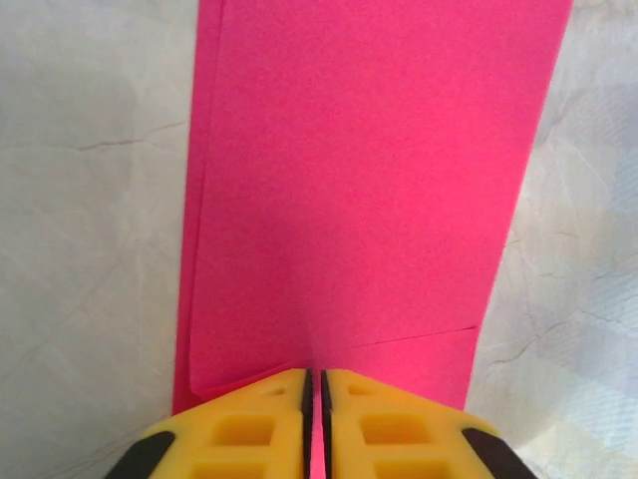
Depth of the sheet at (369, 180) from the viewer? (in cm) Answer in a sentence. The distance between the lens and the sheet at (369, 180) is 9.2 cm.
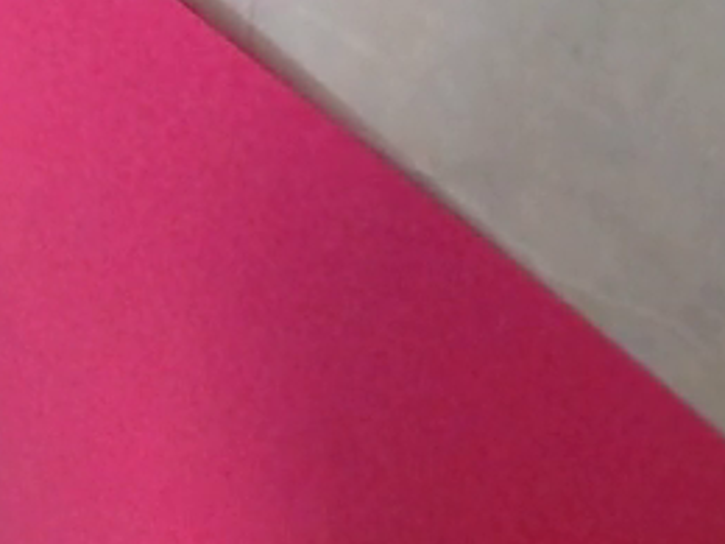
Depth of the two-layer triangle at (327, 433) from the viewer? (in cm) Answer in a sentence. The distance between the lens and the two-layer triangle at (327, 433) is 7.9 cm.
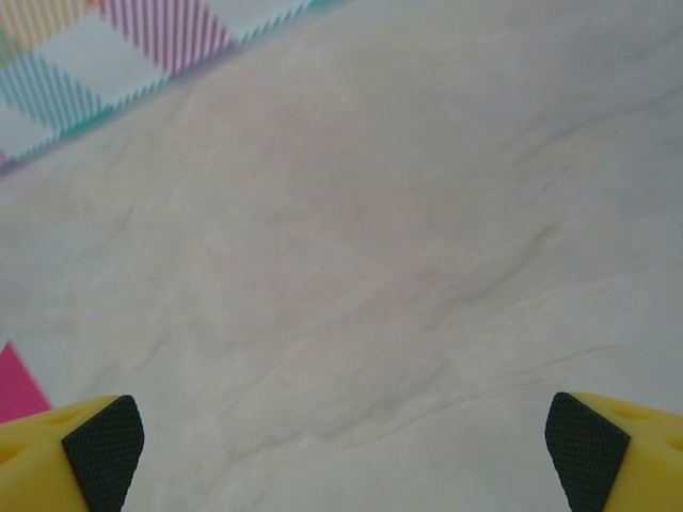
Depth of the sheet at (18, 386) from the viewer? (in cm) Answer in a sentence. The distance between the lens and the sheet at (18, 386) is 38.6 cm.
